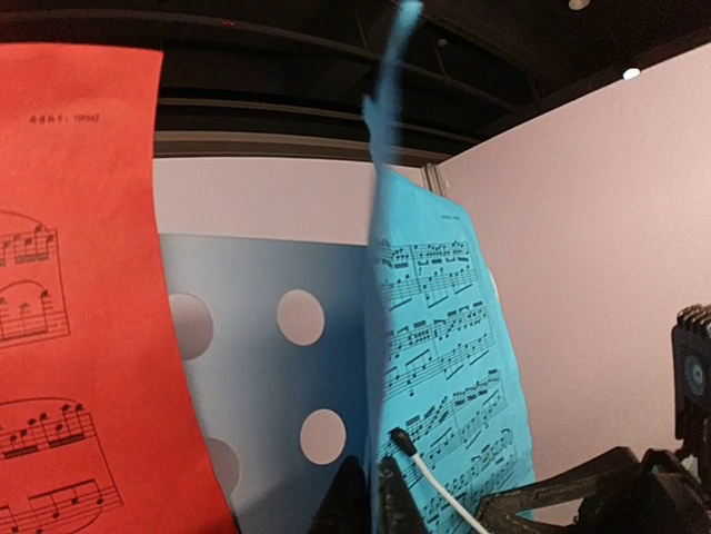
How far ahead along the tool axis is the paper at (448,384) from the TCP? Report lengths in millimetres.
78 mm
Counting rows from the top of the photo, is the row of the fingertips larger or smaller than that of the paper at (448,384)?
larger
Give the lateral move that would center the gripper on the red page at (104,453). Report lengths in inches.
2.6 in to the left
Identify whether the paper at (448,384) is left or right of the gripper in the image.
right
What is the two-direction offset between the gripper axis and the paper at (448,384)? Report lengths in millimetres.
39 mm to the right and 34 mm down
